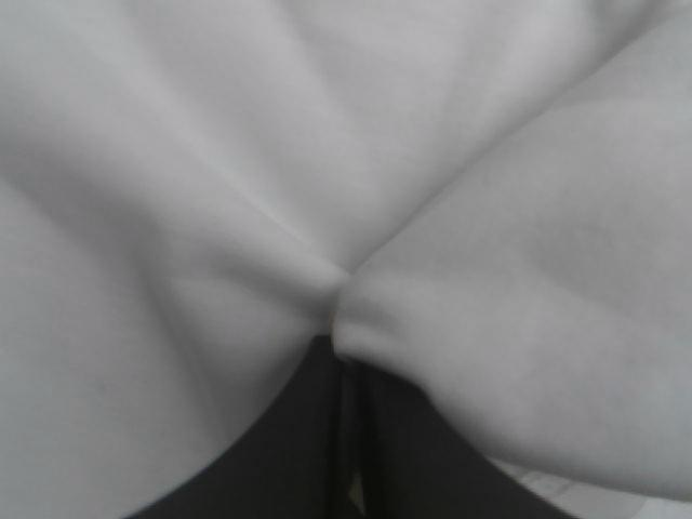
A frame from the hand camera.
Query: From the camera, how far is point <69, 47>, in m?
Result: 0.113
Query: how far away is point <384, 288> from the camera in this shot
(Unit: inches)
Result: 4.5
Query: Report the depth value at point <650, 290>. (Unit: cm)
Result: 11.2
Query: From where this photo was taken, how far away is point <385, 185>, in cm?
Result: 11.8
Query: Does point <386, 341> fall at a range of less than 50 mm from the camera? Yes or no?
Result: no
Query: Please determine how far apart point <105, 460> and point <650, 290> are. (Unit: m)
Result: 0.142
